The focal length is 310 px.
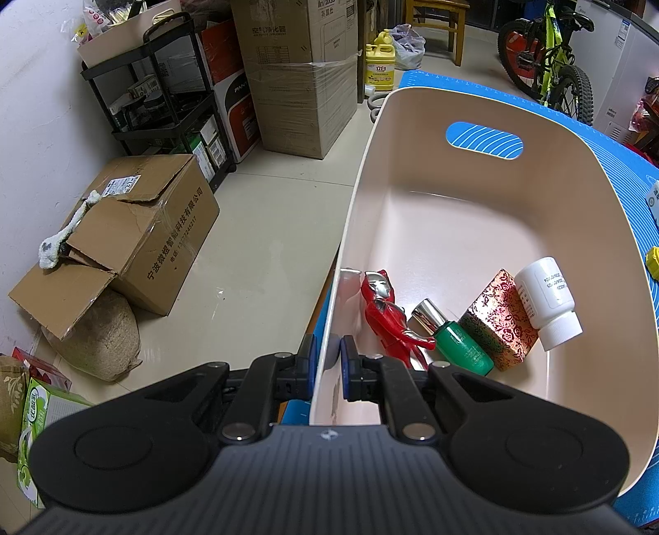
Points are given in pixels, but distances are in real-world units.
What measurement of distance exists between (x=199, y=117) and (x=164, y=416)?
1.00 metres

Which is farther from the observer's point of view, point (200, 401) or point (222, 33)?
point (222, 33)

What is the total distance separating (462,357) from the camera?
20.5 centimetres

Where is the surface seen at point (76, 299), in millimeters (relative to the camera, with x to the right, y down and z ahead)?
(-554, 67, 495)

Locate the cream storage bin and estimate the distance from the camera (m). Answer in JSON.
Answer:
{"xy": [474, 230], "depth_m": 0.290}

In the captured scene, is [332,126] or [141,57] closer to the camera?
[141,57]

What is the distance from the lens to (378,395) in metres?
0.10

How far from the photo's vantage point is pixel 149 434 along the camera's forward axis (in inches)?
1.91

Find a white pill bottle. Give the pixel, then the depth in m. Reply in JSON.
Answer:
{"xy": [550, 304], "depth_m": 0.171}

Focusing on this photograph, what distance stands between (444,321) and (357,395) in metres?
0.14

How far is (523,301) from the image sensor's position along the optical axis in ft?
0.63

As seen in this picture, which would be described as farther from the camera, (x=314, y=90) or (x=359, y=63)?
(x=359, y=63)

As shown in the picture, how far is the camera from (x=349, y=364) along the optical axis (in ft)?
0.37

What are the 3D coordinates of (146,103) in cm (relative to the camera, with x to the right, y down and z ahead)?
(-55.3, -49.4, 69.6)

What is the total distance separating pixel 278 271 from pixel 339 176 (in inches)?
15.71

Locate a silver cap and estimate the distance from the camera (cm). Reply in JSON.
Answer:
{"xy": [430, 315], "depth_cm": 22.7}

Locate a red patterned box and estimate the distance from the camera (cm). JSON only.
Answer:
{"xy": [500, 321], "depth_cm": 19.8}

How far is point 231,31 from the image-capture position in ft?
2.26

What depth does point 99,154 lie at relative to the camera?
0.75m

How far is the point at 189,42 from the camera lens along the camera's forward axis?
24.47 inches

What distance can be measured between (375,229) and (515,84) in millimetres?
1917
